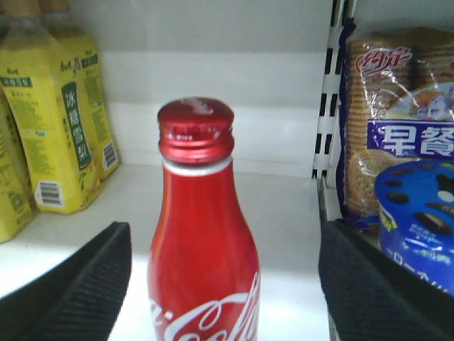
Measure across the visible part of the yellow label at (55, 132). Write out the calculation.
Real span ≈ 17.4 cm
Edge pixels: (29, 43), (78, 210)
Span in pixels = sqrt((78 - 29)^2 + (210 - 43)^2) = 174 px
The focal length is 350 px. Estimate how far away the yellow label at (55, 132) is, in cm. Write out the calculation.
Depth = focal length * real span / span in pixels = 350 * 17.4 / 174 = 35.0 cm
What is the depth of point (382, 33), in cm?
31.2
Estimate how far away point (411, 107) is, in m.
0.30
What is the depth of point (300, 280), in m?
0.30
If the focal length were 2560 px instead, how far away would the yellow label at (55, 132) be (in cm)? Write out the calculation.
Depth = focal length * real span / span in pixels = 2560 * 17.4 / 174 = 256.0 cm
